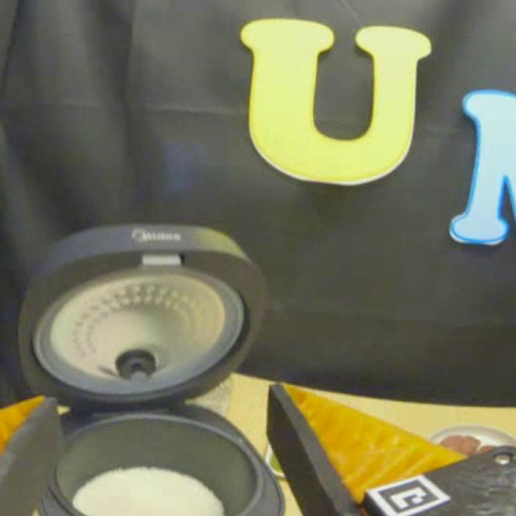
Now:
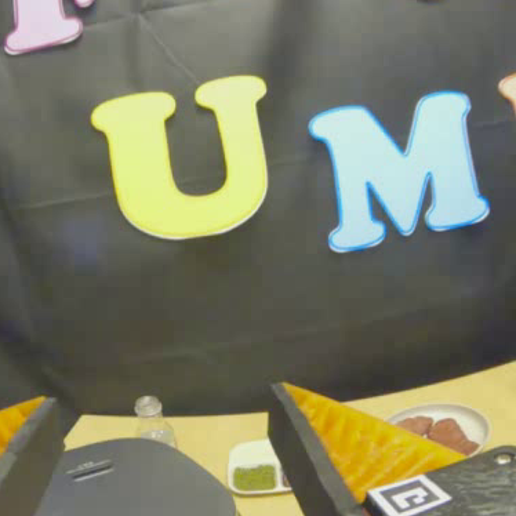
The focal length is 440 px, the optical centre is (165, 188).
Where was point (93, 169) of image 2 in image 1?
[230, 84]
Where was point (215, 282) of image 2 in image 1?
[325, 237]
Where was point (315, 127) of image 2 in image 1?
[469, 104]
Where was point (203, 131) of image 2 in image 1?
[356, 75]
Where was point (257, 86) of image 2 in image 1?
[422, 44]
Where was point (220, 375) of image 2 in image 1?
[296, 339]
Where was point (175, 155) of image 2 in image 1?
[322, 91]
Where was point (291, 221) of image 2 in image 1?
[420, 194]
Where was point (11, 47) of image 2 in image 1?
out of view
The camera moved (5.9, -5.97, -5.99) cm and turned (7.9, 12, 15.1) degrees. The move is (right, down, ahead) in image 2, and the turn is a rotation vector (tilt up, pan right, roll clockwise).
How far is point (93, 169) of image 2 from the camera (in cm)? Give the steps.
In image 1: (230, 84)
Lens distortion: too large to triangulate
Depth ≈ 87.8 cm
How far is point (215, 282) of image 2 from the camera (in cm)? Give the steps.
In image 1: (325, 237)
Lens distortion: too large to triangulate
Depth ≈ 83.8 cm
